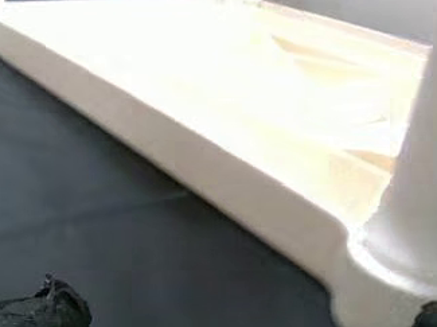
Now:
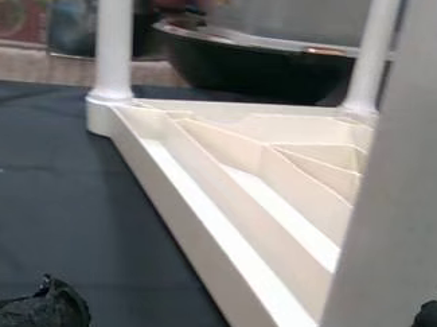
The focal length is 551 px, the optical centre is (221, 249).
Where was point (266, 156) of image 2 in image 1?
[197, 46]
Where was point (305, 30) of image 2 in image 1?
out of view
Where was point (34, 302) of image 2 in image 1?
on the gripper
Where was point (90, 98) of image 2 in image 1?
out of view
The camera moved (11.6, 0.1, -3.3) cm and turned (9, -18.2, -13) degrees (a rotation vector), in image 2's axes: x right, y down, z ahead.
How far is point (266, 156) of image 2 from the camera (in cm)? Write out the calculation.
In image 1: (197, 46)
Lens distortion: small
Corrected for the turn = (197, 46) rotated by (-9, 18.2, 13) degrees = (410, 152)
Parallax in x = 410 - 266 = 144 px
Pixels from centre = 410 - 221 = 189 px
Depth = (focal length · move right - pixels from centre · move ahead) / parallax = (551 · 11.6 - 189 · (-3.3)) / 144 = (6391.6 - (-623.7)) / 144 = 7015.3 / 144 = 48.7 cm
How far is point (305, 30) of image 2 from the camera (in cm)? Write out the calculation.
In image 1: out of view, so can't triangulate
Depth ≈ 80.0 cm
